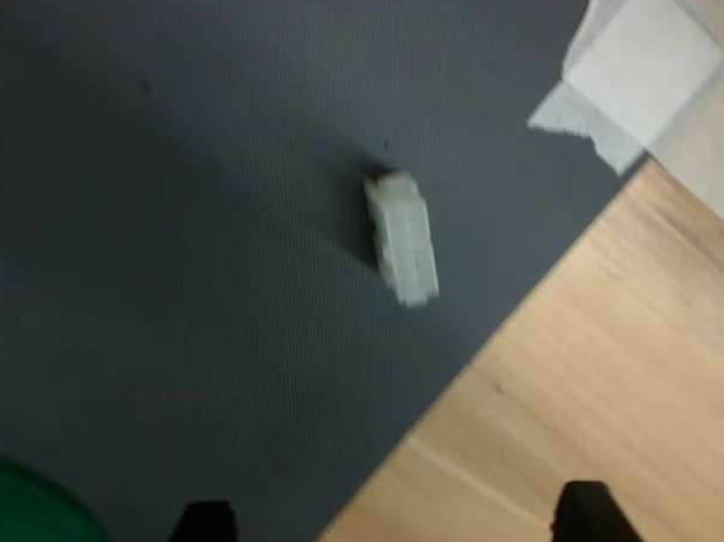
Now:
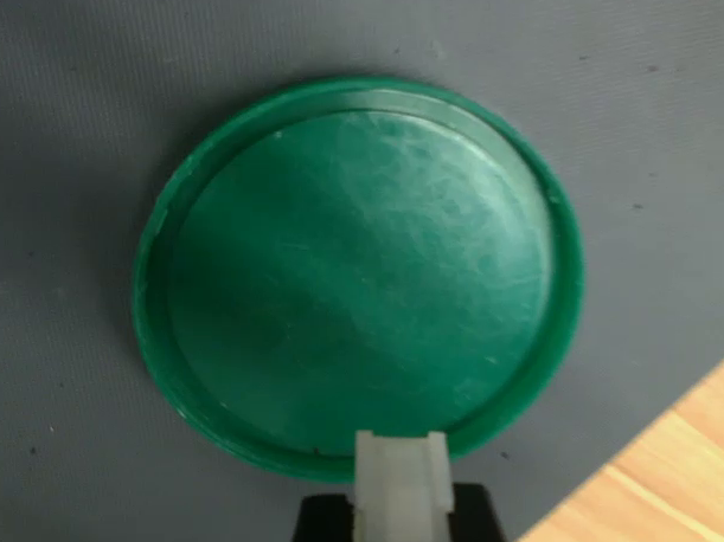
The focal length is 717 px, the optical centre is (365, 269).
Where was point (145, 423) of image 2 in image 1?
out of view
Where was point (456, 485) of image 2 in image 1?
on the gripper
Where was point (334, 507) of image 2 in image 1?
on the gripper
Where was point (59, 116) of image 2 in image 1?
out of view
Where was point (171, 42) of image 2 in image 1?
out of view
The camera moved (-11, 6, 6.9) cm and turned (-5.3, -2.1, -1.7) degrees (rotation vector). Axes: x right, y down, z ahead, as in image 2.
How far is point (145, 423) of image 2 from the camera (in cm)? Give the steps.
Match in image 1: out of view, so can't triangulate
Estimated depth ≈ 16.0 cm
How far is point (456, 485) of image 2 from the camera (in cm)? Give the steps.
Match in image 1: it moves with the camera, so can't triangulate
Estimated depth ≈ 10.8 cm
